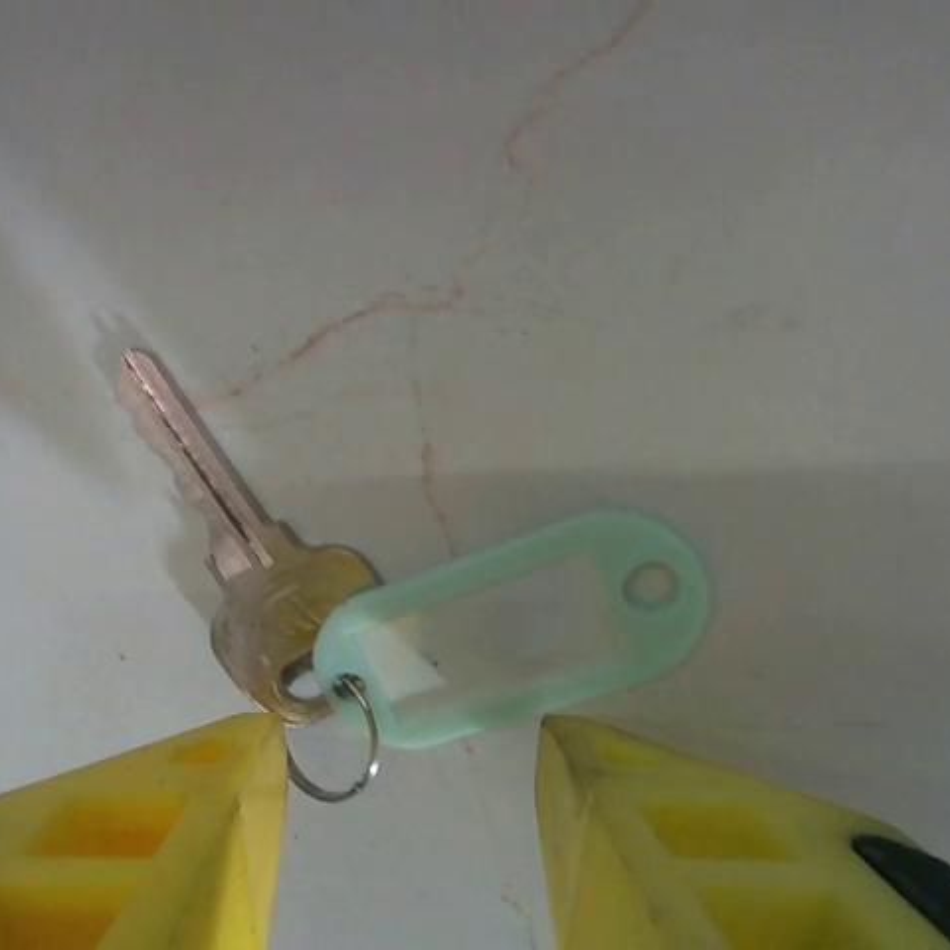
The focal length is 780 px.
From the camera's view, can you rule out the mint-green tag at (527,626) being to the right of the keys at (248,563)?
no
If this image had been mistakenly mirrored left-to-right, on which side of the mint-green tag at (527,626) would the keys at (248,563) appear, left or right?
right
